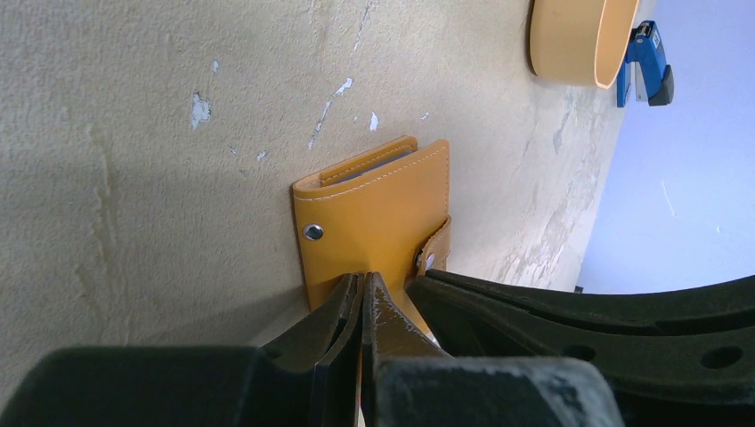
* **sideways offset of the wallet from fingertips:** Right 0.3cm
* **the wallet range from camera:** 14.1cm
